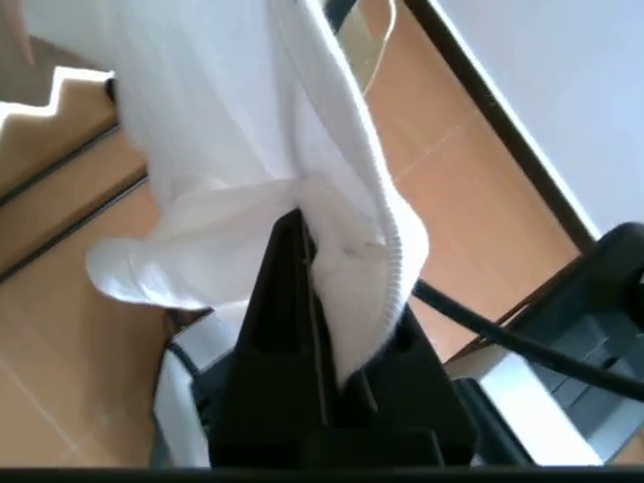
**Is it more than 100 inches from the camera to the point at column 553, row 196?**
No.

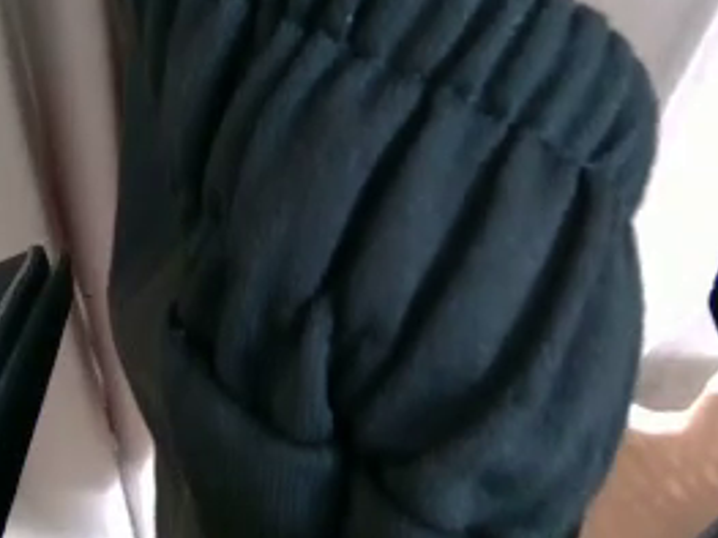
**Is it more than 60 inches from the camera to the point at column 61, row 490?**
No.

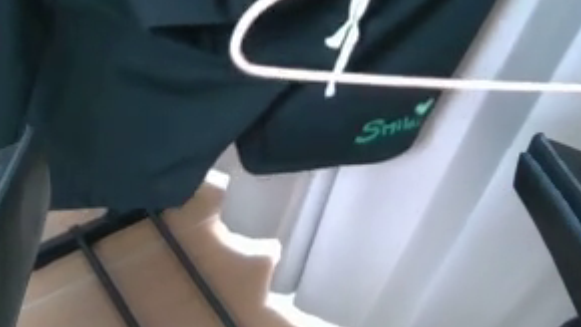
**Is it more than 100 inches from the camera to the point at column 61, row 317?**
No.

